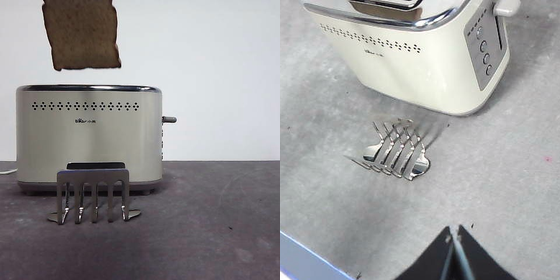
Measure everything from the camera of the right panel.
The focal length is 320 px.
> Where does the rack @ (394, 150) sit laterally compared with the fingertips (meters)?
0.092 m to the left
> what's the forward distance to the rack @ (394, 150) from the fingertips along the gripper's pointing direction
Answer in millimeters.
about 372 mm
